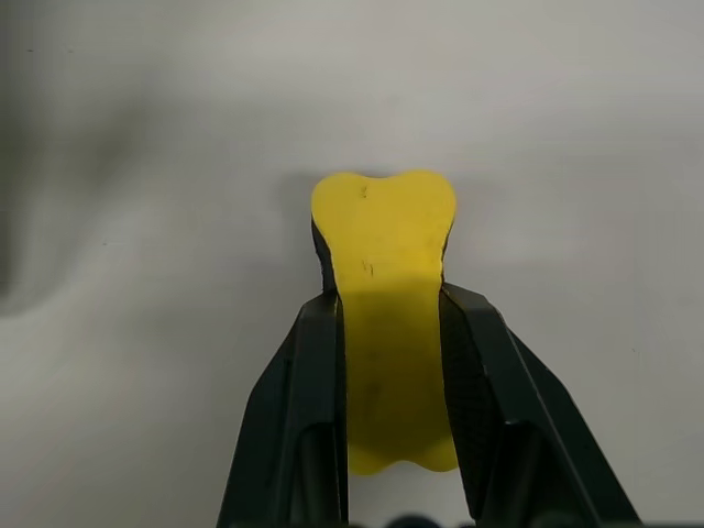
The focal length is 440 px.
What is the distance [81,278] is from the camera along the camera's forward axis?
0.109 meters

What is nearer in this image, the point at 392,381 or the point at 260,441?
the point at 260,441

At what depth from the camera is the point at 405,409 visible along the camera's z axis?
3.50 inches

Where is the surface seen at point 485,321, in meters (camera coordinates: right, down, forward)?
(0.024, 0.010, 0.075)

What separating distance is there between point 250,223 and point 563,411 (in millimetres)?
85

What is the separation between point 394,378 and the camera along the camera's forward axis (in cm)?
9.0

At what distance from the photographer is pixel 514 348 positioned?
0.070 meters

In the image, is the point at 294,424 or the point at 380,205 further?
the point at 380,205

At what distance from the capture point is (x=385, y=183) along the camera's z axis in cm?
10.4

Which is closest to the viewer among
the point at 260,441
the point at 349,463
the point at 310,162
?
the point at 260,441

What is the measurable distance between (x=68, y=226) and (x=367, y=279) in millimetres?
79

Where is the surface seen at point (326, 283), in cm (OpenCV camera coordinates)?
(-0.5, 0.5, 10.3)

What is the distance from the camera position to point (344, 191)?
3.99 inches

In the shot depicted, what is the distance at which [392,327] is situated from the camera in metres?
0.092

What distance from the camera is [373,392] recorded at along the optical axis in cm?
8.9

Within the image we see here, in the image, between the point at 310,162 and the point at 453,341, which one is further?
the point at 310,162

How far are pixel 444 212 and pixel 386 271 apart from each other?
0.86 inches

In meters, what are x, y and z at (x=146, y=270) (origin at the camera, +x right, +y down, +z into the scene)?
(-0.051, 0.002, 0.111)

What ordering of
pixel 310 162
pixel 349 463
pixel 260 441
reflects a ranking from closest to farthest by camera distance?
pixel 260 441 → pixel 349 463 → pixel 310 162

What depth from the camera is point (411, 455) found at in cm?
8.9

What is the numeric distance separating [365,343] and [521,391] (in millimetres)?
34

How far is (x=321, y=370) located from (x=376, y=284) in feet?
0.103
